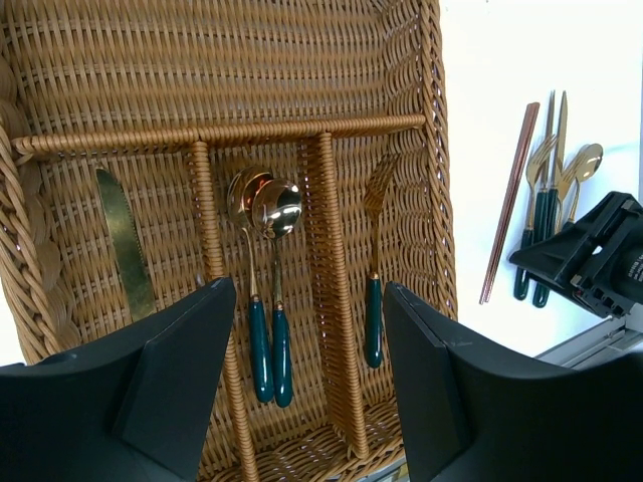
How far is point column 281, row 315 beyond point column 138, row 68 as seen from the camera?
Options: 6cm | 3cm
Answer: 6cm
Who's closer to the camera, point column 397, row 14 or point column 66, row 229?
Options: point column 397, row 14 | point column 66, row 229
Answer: point column 66, row 229
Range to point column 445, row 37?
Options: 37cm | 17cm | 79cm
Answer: 37cm
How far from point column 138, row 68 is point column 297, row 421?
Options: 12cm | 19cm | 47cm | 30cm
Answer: 30cm
